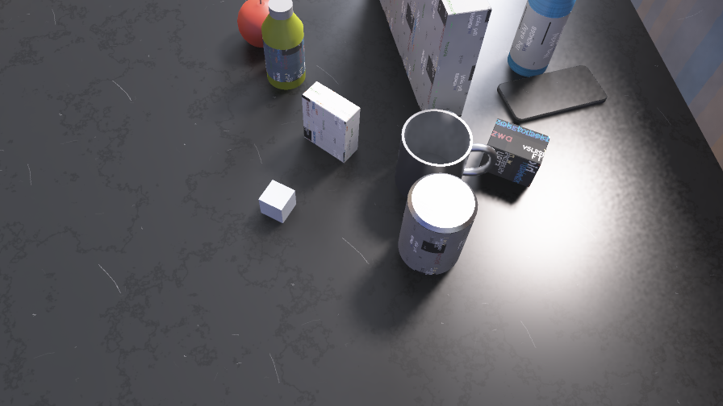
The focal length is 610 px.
For this image, determine the depth of the block at (x=277, y=201). Reply in plain English.
Close to 720 mm.
Determine the additional camera distance of point (x=597, y=2) over the bottle at (x=283, y=46). Reply in plain English.
Point (x=597, y=2) is 194 mm farther back.
Give the depth of the box at (x=331, y=122) relative to the camera. Reply in plain English.
Around 739 mm.
Distance of point (x=514, y=12) from the lens? Reply in plain English.
Looks like 953 mm.
is the phone at (x=551, y=93) further away than 580 mm from cam
yes
How long would a straight line from point (x=437, y=176) to the phone at (x=551, y=93) be? Reply in plain English.
My estimate is 302 mm.
